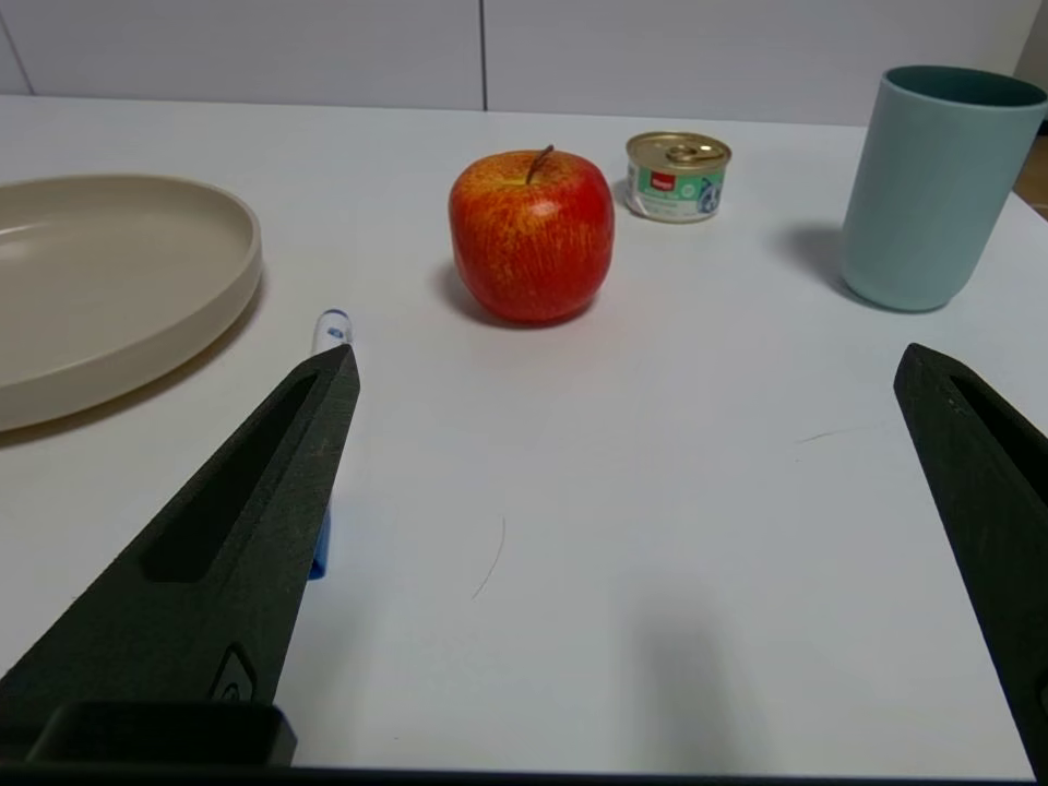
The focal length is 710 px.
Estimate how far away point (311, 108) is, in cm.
59.3
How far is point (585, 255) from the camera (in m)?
0.32
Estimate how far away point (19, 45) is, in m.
0.57
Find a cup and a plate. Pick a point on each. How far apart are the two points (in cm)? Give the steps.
Cup: pixel (957, 116), depth ≈ 29.7 cm
Plate: pixel (50, 287), depth ≈ 35.3 cm
Gap across the image ≈ 42.8 cm
Depth gap = 35.3 − 29.7 = 5.6 cm
Distance = √(gap across the image² + depth gap²) = √(42.8² + 5.6²) = 43.2 cm
